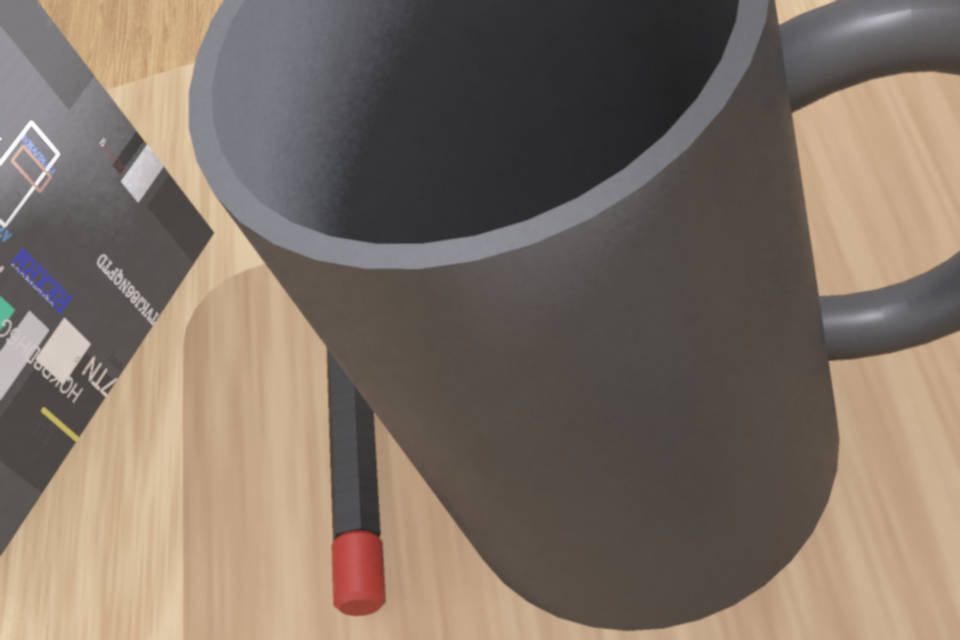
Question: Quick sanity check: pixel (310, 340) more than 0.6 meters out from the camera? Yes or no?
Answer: No

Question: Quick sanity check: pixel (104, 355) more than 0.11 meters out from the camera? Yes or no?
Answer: Yes

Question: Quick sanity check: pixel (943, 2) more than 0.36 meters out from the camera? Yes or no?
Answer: No

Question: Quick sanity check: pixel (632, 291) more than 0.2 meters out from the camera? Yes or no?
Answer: No

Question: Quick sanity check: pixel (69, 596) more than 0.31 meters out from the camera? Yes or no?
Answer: No

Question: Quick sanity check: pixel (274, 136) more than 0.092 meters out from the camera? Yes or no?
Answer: Yes

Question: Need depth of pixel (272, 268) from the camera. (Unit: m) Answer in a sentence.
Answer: The camera is 0.146 meters from pixel (272, 268).

